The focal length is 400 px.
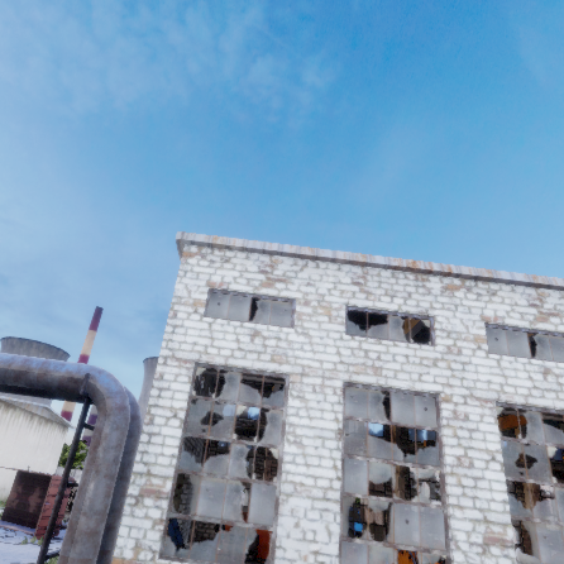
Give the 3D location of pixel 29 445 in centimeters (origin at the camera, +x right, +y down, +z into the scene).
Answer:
(-2427, 1584, 3611)

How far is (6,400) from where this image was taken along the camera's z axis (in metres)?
31.9

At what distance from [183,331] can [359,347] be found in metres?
5.50

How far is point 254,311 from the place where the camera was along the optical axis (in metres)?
18.2

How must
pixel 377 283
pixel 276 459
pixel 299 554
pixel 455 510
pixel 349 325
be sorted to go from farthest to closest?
pixel 276 459, pixel 349 325, pixel 377 283, pixel 455 510, pixel 299 554

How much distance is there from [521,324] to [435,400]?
4039 mm

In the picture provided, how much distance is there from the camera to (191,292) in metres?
13.0

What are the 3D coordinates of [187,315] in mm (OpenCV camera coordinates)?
(-3034, 1117, 12623)

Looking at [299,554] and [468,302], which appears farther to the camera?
[468,302]

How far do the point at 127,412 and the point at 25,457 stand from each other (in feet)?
127

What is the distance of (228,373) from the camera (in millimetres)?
12682

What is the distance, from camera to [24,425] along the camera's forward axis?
3492 centimetres

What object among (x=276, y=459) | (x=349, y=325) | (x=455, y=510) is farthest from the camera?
(x=276, y=459)

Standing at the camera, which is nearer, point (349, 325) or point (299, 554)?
point (299, 554)

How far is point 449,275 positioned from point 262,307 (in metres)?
7.76

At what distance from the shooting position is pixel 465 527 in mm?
10678

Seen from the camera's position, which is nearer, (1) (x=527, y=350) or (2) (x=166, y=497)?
(2) (x=166, y=497)

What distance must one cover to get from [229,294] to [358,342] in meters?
4.40

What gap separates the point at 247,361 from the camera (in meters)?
12.1

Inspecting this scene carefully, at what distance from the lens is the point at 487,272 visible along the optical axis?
14.3 metres

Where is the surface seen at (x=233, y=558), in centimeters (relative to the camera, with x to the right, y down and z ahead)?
(-256, 1440, 2008)

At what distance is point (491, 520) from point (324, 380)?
554cm

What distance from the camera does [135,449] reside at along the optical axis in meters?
7.73
